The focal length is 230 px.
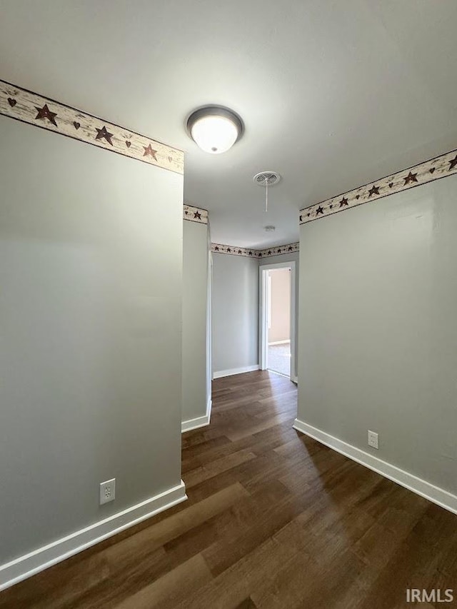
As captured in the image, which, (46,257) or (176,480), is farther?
(176,480)

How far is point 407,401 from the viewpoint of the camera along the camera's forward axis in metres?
1.79

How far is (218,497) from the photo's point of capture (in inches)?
65.2

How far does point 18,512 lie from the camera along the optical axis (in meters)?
1.15

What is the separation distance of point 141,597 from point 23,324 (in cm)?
141

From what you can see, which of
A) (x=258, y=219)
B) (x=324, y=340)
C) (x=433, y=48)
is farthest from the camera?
(x=258, y=219)

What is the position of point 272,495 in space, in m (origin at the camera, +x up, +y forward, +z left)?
(-1.39, 1.68, -0.32)

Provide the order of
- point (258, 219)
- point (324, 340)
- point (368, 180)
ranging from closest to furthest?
point (368, 180)
point (324, 340)
point (258, 219)

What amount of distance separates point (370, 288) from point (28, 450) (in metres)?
2.55

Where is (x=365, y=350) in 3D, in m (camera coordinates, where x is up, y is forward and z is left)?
(-0.40, 2.04, -1.21)

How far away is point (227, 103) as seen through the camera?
3.95 feet

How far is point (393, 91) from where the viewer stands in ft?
3.64

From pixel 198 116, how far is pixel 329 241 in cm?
164

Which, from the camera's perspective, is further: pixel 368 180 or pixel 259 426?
pixel 259 426

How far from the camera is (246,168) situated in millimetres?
1780

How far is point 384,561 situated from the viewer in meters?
1.25

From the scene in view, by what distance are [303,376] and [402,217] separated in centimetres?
176

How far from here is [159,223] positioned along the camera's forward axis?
1.53 m

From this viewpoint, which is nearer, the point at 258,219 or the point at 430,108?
the point at 430,108

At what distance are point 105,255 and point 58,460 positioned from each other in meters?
1.14

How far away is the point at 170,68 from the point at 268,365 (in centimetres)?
501

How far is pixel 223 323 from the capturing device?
4.40 meters

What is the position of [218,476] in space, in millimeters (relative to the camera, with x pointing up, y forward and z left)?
(-1392, 1870, 78)
